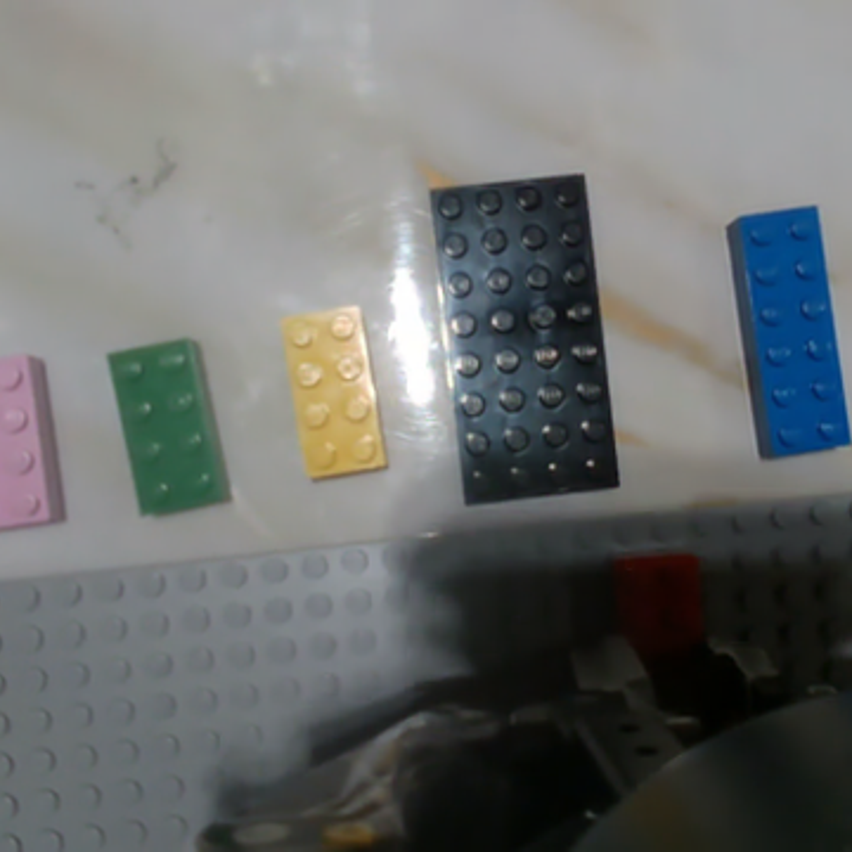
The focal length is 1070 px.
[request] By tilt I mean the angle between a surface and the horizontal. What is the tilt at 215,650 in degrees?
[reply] 0°
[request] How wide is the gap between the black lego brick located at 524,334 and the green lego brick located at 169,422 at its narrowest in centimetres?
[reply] 5 cm
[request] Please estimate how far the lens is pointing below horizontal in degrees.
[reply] 88°
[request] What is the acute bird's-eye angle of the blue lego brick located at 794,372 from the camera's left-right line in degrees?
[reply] 81°
